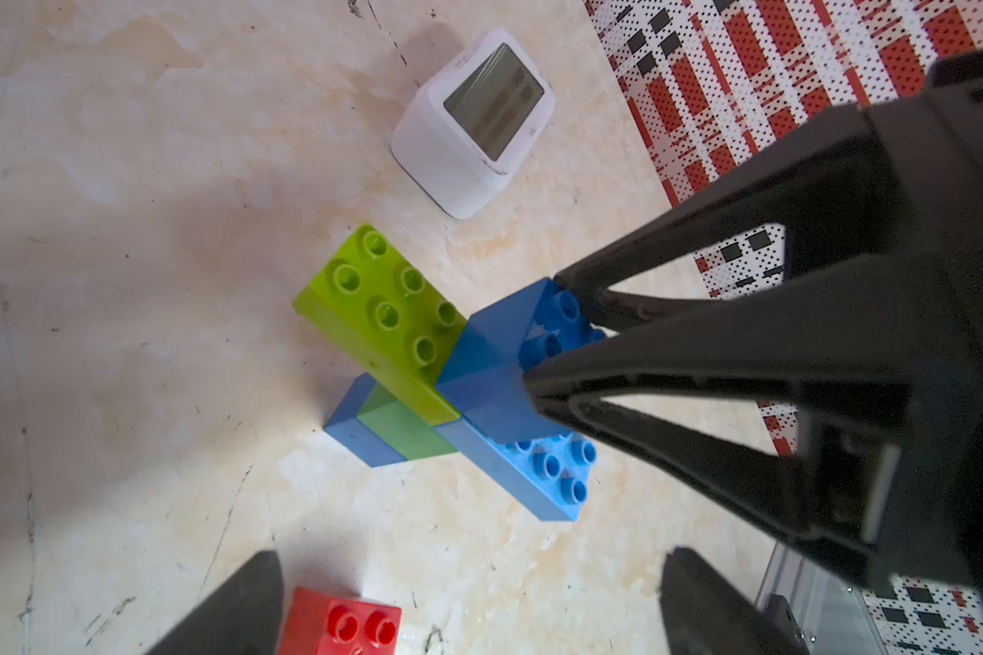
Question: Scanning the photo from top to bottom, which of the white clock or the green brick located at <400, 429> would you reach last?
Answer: the green brick

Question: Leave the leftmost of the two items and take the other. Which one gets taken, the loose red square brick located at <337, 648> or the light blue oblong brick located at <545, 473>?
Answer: the light blue oblong brick

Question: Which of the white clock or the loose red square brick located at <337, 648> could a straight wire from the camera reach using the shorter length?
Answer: the loose red square brick

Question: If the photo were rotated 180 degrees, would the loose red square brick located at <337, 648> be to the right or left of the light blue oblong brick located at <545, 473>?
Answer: right

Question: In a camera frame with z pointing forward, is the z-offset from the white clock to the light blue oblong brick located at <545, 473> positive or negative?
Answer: negative

